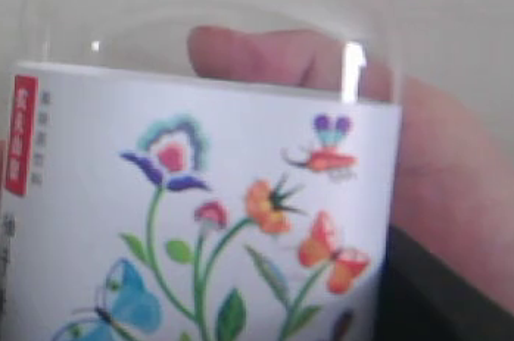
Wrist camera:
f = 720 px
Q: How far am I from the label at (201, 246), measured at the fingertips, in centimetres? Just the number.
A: 3.9
